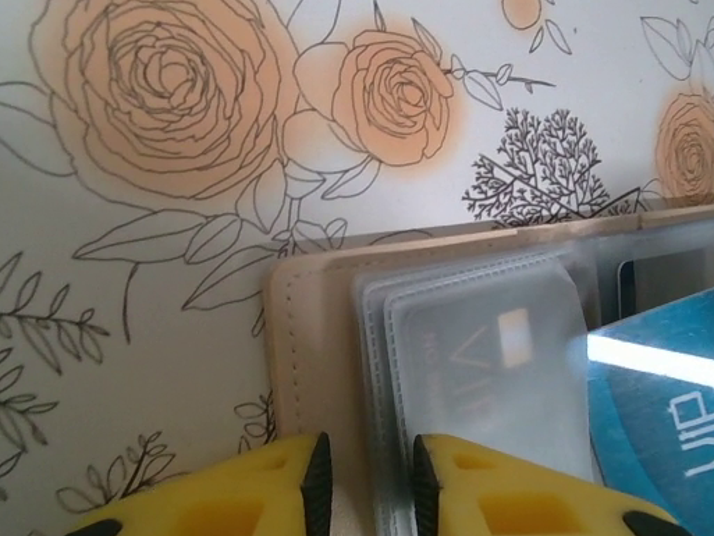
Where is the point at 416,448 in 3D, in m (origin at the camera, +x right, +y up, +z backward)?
(0.010, -0.029, -0.088)

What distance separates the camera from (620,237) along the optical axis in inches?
5.07

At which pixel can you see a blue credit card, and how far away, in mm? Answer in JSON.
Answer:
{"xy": [704, 412], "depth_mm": 117}

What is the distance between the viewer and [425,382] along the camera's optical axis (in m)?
0.098

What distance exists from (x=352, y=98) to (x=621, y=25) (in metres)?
0.086

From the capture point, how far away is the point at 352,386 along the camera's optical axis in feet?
0.329

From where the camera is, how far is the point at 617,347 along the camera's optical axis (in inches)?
4.55

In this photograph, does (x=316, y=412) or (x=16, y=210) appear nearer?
(x=16, y=210)

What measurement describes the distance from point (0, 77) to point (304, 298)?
0.181 ft

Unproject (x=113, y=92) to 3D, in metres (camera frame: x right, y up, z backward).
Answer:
(-0.036, 0.026, -0.080)

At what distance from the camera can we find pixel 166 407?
0.085 meters

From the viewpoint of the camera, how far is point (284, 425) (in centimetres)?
9.5

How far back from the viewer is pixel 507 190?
0.120 metres

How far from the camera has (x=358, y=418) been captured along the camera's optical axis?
101 mm

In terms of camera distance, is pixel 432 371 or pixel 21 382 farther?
pixel 432 371

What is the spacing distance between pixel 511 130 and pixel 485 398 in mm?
59

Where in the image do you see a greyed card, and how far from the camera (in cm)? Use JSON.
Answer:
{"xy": [497, 357], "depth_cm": 10.5}

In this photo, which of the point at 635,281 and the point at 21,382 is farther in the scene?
the point at 635,281
